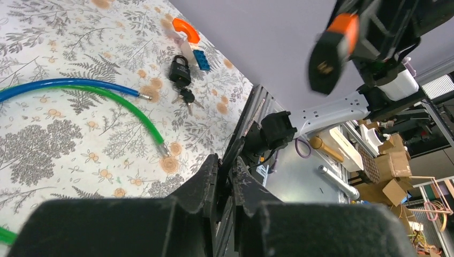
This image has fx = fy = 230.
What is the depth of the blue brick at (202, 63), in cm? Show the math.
Actual span ≈ 6.9 cm
Edge pixels: (197, 49), (206, 71)
Span in pixels = sqrt((206 - 197)^2 + (71 - 49)^2) = 24 px
Distance from the camera = focal length * actual span / span in pixels = 230 * 6.9 / 24 = 66.1 cm
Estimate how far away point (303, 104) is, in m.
0.90
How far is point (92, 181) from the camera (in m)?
0.37
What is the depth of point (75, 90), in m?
0.42
